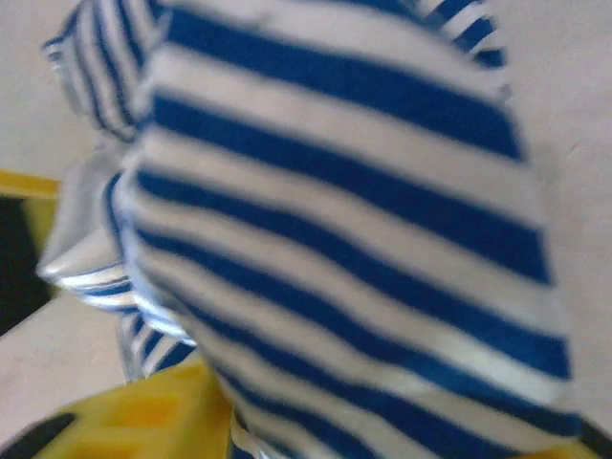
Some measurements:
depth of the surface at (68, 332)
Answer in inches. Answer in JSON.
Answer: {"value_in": 10}
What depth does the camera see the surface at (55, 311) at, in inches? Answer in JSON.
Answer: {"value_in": 10}
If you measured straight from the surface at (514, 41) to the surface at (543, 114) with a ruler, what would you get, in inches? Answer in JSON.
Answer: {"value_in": 1}
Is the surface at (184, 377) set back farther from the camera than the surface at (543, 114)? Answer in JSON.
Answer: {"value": false}
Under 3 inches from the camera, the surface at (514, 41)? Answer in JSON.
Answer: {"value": false}
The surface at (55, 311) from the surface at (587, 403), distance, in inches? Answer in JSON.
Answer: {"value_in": 11}
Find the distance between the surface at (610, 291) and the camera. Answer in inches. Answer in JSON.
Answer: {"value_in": 4}
